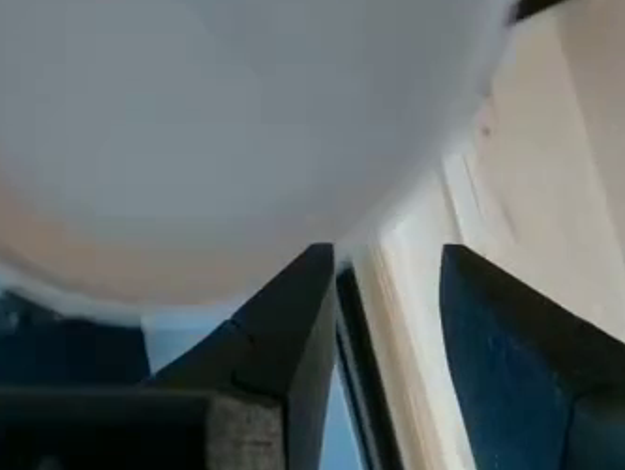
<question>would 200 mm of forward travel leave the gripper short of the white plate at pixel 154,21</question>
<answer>no</answer>
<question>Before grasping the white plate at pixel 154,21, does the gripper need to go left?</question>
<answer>yes</answer>
